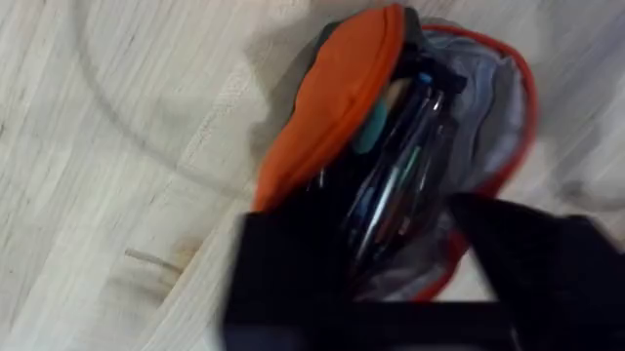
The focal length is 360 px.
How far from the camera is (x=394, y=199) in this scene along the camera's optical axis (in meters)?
0.214

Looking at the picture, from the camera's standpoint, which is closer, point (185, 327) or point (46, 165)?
point (46, 165)

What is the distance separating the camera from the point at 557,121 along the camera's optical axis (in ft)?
0.841

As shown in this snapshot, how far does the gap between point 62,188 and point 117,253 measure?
0.061m

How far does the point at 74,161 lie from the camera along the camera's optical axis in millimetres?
237

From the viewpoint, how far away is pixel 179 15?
20.6cm

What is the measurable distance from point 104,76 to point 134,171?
6.3 cm

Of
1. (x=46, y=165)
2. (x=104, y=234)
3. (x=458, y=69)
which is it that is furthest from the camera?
(x=104, y=234)

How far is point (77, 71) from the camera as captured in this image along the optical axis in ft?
0.702

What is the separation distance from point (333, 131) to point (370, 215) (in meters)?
0.076

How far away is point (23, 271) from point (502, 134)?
34.5 centimetres

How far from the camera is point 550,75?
241 mm

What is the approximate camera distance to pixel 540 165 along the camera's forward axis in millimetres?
270

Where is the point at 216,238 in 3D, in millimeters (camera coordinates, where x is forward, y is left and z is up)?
(272, 71, -45)

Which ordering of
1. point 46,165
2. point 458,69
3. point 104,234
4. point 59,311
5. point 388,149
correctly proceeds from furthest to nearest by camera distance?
point 59,311, point 104,234, point 46,165, point 388,149, point 458,69

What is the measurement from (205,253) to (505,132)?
22.2 cm

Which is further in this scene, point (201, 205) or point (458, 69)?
point (201, 205)

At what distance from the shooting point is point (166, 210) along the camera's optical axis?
0.848 feet

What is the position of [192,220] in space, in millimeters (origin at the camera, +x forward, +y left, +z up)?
(264, 87, -31)

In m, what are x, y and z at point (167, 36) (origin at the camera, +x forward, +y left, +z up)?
(0.210, 0.084, 0.084)

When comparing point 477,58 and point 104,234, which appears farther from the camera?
point 104,234

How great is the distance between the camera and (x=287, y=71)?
22.5 cm

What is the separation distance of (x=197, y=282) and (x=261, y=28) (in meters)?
0.199
